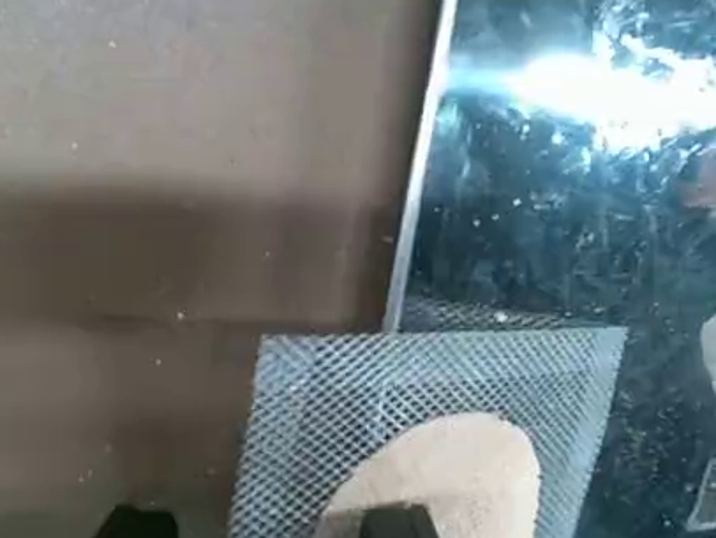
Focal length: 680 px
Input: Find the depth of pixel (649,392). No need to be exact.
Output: Roughly 22 cm
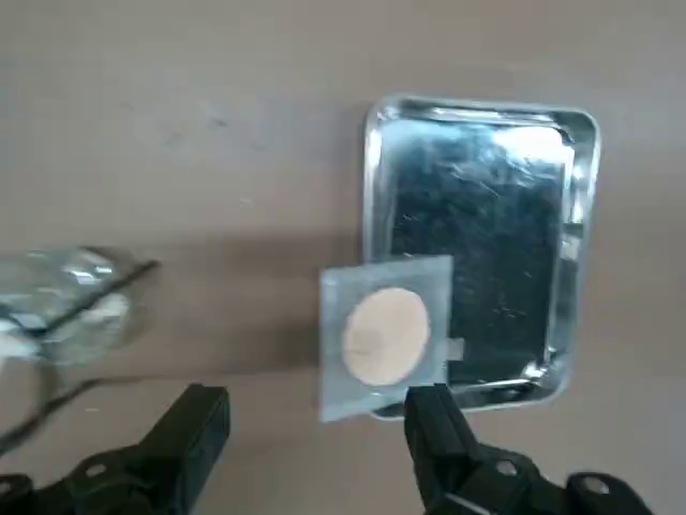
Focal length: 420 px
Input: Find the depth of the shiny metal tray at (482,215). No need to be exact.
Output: Roughly 36 cm
